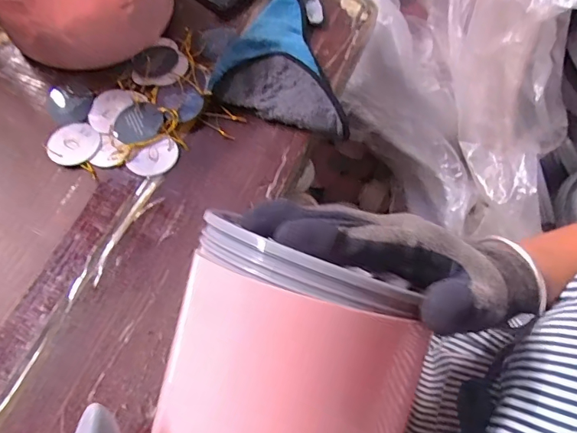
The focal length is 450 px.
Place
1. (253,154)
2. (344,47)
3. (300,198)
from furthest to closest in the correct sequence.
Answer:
1. (300,198)
2. (344,47)
3. (253,154)

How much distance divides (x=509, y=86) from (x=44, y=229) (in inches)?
21.63

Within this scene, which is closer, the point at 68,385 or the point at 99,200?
the point at 68,385

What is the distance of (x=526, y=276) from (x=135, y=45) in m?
0.45

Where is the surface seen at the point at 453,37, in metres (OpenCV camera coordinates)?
(0.231, -0.250, 0.636)

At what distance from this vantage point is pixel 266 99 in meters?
0.49

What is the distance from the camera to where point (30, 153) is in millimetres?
467

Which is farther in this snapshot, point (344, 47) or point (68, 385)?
point (344, 47)

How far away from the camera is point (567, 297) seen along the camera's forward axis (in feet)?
1.00

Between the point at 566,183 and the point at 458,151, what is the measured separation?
173 mm

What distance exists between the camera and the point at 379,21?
1.953ft

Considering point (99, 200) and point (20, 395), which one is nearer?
point (20, 395)

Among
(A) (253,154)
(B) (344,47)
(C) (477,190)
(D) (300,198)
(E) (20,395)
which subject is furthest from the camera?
(D) (300,198)

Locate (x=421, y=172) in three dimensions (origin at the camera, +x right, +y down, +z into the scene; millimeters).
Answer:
(195, -65, 667)

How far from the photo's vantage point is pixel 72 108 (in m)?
0.49

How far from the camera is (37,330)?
39.5 cm

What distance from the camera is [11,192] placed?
1.477 ft

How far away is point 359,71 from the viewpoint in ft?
2.09

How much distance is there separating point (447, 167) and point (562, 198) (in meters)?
0.19

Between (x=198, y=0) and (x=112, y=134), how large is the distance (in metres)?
0.21

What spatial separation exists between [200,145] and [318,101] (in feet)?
0.45

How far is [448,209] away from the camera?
63.9cm

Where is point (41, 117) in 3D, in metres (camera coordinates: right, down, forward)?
(-0.264, -0.106, 0.485)
